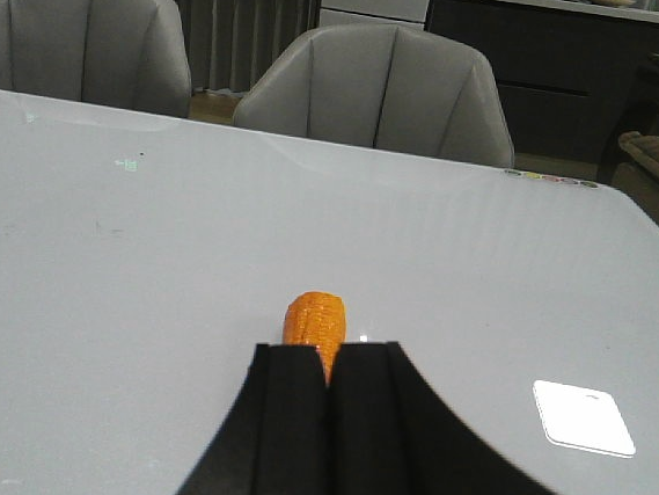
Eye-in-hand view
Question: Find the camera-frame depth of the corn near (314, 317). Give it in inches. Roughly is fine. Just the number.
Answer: 15

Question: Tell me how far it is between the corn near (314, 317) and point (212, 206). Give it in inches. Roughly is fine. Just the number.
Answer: 11

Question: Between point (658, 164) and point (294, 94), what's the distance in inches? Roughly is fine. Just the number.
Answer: 37

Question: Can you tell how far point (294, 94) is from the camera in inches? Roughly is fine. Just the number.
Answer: 40

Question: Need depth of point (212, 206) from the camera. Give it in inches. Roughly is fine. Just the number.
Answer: 24

